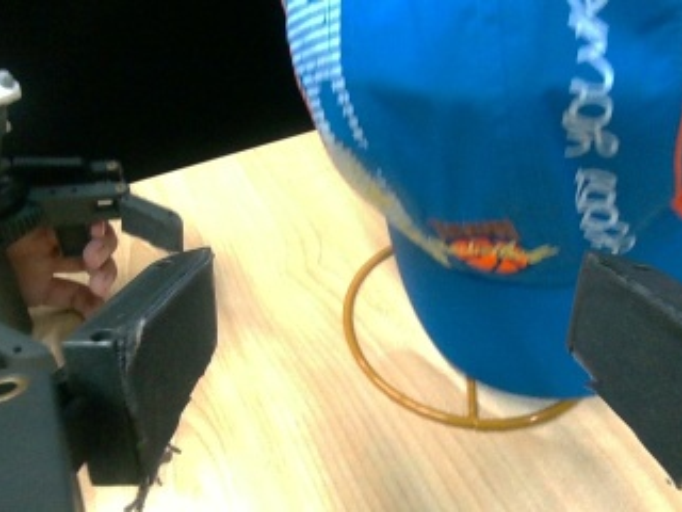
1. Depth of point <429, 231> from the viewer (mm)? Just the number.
178
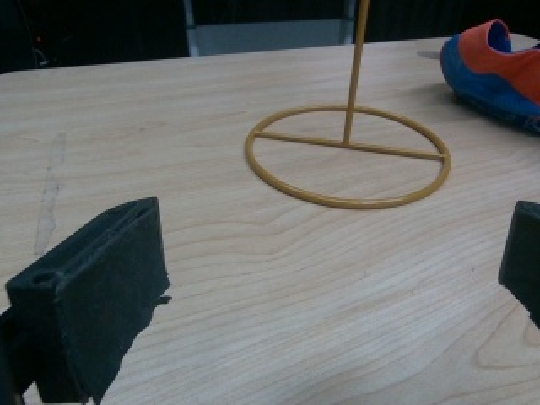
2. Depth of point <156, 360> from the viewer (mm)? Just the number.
152
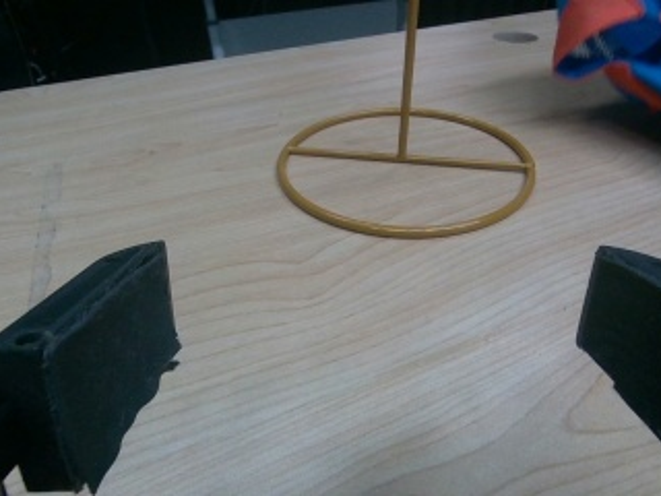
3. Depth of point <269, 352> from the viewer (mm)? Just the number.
176
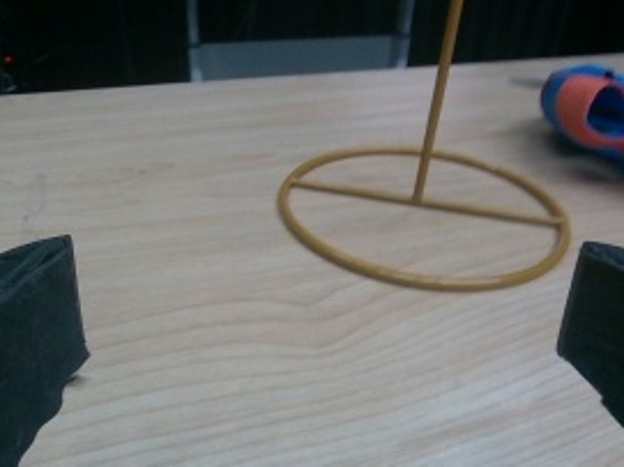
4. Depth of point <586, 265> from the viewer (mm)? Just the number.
90
